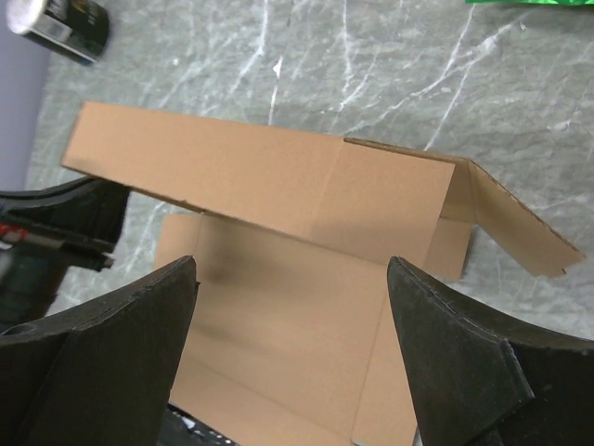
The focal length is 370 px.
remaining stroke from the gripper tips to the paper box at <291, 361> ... 6 cm
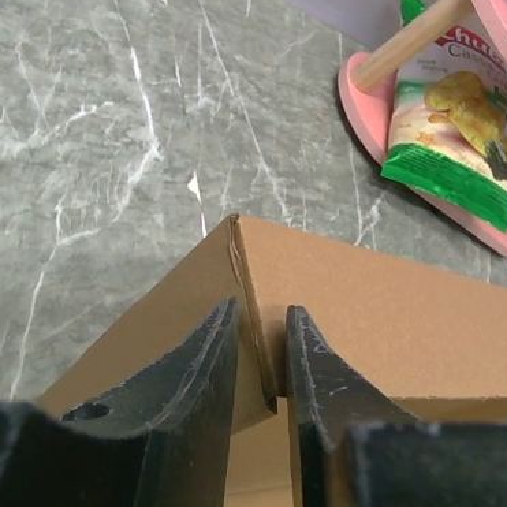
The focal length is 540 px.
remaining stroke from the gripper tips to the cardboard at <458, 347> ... 2 cm
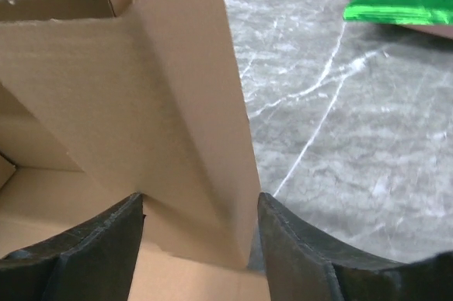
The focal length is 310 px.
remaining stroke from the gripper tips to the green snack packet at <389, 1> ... 21 cm
